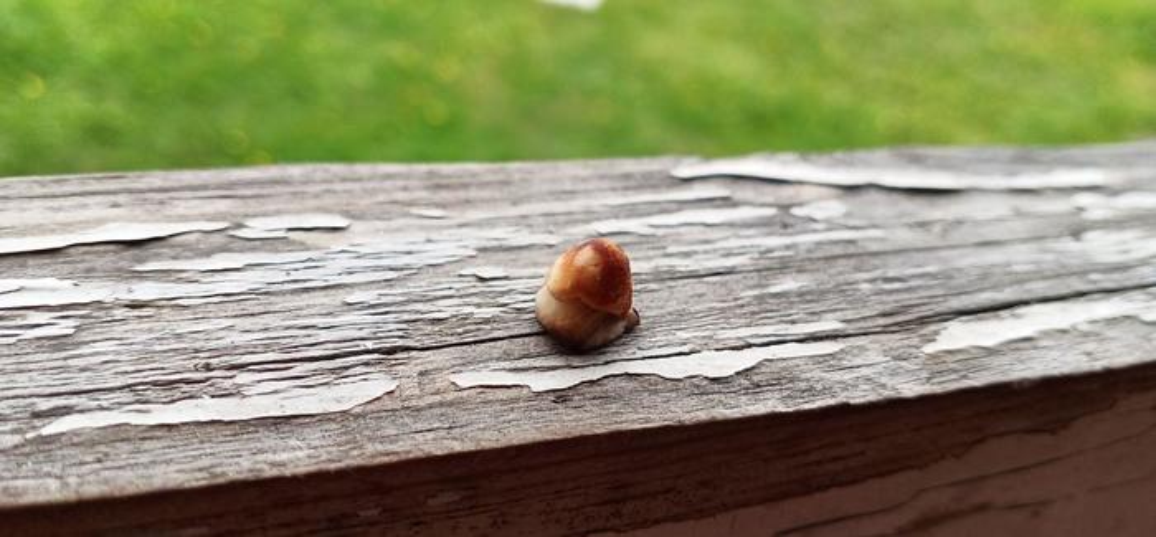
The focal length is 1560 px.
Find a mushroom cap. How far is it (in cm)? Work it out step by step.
Pixel: (593, 276)
Edge pixels: (554, 263), (633, 291)
Apparent span = √((633 - 554)² + (291 - 263)²) = 84 px
Actual span ≈ 1.3 cm
Distance = focal length × actual span / apparent span = 1560 × 1.3 / 84 = 24.1 cm
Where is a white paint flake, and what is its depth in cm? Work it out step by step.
Pixel: (889, 174)
Edge pixels: (677, 167), (1113, 180)
Apparent span = √((1113 - 677)² + (180 - 167)²) = 436 px
Actual span ≈ 8.8 cm
Distance = focal length × actual span / apparent span = 1560 × 8.8 / 436 = 31.5 cm
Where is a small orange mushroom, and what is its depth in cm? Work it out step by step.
Pixel: (588, 296)
Edge pixels: (570, 346), (608, 240)
Apparent span = √((608 - 570)² + (346 - 240)²) = 113 px
Actual span ≈ 1.8 cm
Distance = focal length × actual span / apparent span = 1560 × 1.8 / 113 = 24.8 cm
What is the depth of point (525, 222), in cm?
27.9
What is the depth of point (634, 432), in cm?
23.7
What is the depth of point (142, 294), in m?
0.24
